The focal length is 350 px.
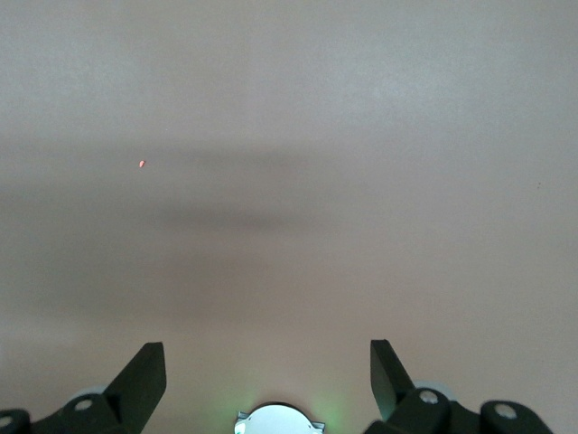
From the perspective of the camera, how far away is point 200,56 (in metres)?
0.542

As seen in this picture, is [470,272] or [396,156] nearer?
[396,156]

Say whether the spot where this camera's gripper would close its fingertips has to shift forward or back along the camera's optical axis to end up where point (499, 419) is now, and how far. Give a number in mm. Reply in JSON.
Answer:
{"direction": "back", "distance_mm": 72}

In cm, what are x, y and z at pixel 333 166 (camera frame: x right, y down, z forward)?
(6.9, -8.4, 57.1)

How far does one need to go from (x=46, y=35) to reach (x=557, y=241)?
89.5 centimetres

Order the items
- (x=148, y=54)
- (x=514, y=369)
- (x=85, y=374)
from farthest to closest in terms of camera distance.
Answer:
(x=85, y=374) → (x=514, y=369) → (x=148, y=54)

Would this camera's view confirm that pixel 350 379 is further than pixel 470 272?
Yes

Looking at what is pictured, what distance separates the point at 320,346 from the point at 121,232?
1.421ft

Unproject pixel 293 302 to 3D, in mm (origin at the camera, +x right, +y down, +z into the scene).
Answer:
(5, 156, 651)

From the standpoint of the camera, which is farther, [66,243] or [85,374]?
[85,374]

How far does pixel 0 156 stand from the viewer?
2.058ft

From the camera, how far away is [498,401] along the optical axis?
0.332 ft

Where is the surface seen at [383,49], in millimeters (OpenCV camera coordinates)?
(136, -249, 512)

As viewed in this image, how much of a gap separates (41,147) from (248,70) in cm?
39.8

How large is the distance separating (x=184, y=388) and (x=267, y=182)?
487mm

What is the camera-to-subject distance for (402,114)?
0.536 metres

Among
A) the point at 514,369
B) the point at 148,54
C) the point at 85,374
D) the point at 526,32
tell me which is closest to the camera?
the point at 526,32

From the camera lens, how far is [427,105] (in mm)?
529

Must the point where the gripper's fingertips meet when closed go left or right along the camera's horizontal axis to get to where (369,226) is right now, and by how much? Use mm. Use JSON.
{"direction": "right", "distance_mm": 144}

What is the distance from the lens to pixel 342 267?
24.44 inches

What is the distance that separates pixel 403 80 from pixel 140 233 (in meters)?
0.519

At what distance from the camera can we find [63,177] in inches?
24.67

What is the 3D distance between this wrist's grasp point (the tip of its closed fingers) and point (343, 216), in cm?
44.6

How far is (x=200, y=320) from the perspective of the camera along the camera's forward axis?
68.5 cm

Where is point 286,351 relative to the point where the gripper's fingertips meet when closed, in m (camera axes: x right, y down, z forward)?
(0.002, 0.201, 0.521)

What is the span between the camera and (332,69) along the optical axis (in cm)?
52.8

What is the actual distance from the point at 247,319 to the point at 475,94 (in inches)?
21.45
